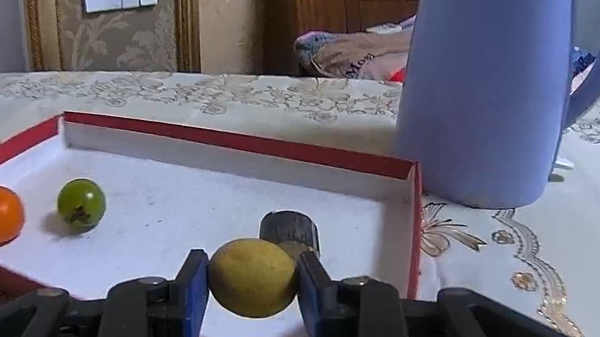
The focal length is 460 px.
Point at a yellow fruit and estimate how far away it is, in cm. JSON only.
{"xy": [252, 276], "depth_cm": 13.0}
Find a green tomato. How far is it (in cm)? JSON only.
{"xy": [80, 204], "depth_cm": 28.8}
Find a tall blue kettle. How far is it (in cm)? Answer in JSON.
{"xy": [486, 106], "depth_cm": 31.2}
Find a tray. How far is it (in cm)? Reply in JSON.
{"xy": [180, 187], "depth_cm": 35.2}
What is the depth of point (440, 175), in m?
0.345
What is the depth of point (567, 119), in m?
0.333
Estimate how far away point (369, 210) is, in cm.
32.2
